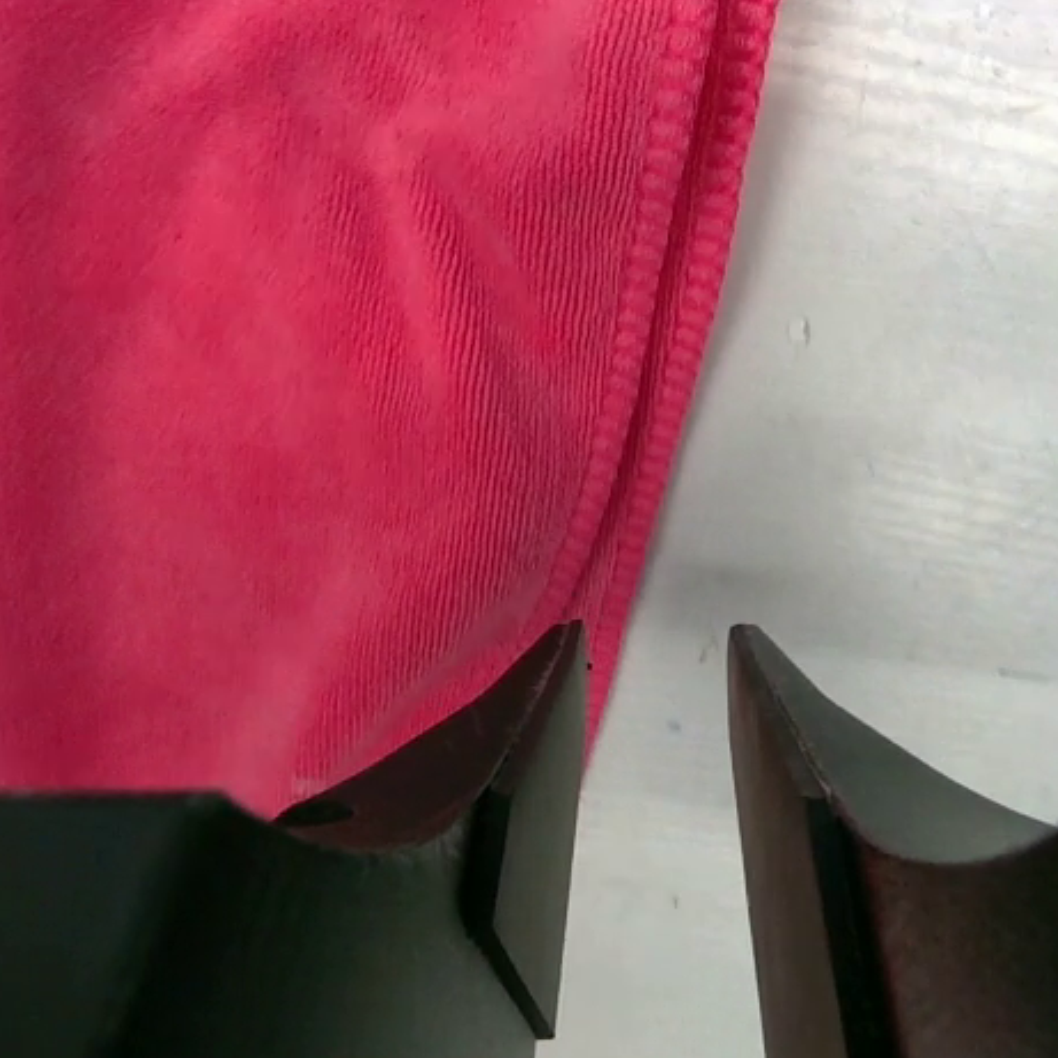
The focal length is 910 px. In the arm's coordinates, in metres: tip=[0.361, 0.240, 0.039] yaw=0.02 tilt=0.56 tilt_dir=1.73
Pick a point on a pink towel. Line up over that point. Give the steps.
Pink towel: pixel (315, 276)
Where the gripper would land: (668, 585)
Offset right in the image ~ -0.061 m
Offset up in the image ~ 0.058 m
Image right, in the arm's axes = (cos(yaw), sin(yaw)) = (cos(0.02), sin(0.02)) = (1.000, 0.020)
Image up, in the arm's axes = (-sin(yaw), cos(yaw)) = (-0.020, 1.000)
Move = offset right * image right + offset up * image up = -0.061 * (1.000, 0.020) + 0.058 * (-0.020, 1.000) = (-0.062, 0.057) m
Goal = tip + move = (0.361, 0.240) + (-0.062, 0.057) = (0.299, 0.297) m
Distance to move = sqrt((-0.062)**2 + 0.057**2) = 0.084 m
Lined up to begin with (within 0.02 m)? 0.084 >= 0.02, so no
